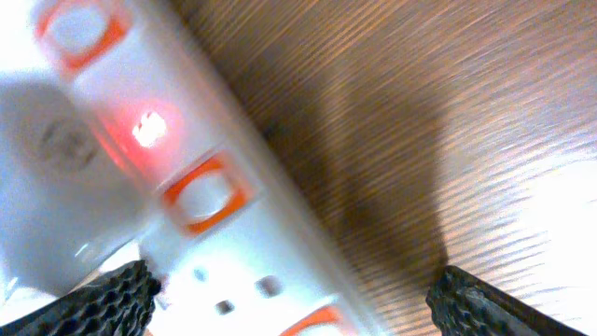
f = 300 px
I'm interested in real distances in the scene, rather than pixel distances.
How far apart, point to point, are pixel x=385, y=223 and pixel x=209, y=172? About 5.7 centimeters
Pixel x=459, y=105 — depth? About 8.3 centimeters
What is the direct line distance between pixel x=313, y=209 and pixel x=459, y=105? About 5.3 centimeters
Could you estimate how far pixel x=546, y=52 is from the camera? About 7.4 centimeters
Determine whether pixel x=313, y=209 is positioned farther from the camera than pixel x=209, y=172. Yes
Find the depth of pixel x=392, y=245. About 9.8 centimeters
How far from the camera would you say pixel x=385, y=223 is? About 9.7 centimeters
